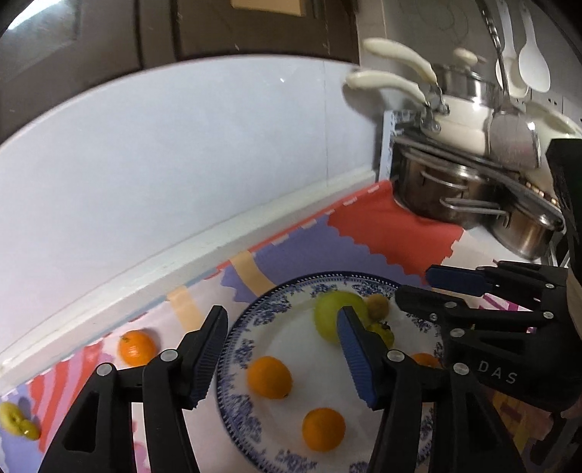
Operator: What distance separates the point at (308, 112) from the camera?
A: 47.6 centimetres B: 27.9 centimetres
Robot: B
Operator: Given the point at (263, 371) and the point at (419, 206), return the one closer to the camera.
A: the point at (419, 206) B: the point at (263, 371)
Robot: B
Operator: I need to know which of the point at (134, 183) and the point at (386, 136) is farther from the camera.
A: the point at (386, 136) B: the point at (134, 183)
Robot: A
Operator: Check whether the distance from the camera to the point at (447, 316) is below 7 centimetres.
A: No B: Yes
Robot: A
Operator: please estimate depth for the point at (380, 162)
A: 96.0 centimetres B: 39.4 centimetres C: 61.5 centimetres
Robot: B
